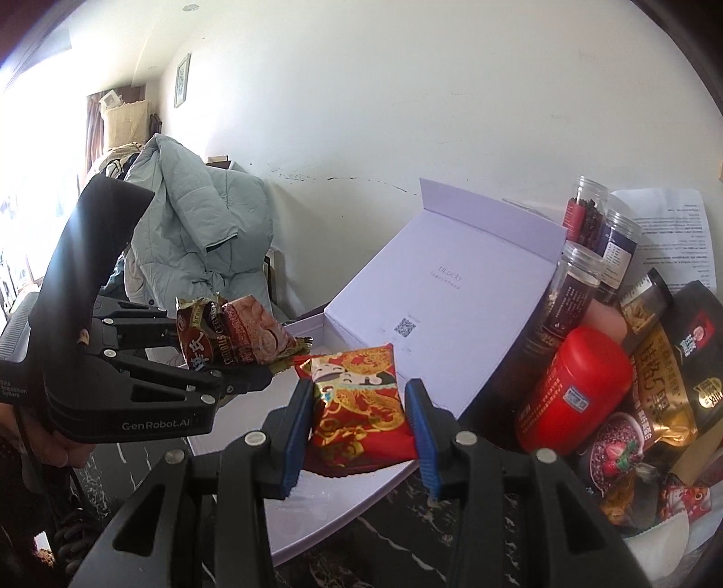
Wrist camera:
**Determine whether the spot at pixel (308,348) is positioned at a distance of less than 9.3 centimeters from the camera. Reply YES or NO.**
NO.

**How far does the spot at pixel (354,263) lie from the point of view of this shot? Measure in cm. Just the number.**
69.4

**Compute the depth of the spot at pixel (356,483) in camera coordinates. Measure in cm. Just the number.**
24.0

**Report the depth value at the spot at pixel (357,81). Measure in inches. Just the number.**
18.5

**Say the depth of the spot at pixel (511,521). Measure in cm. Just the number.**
19.8

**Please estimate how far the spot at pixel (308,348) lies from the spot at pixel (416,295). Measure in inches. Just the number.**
6.9

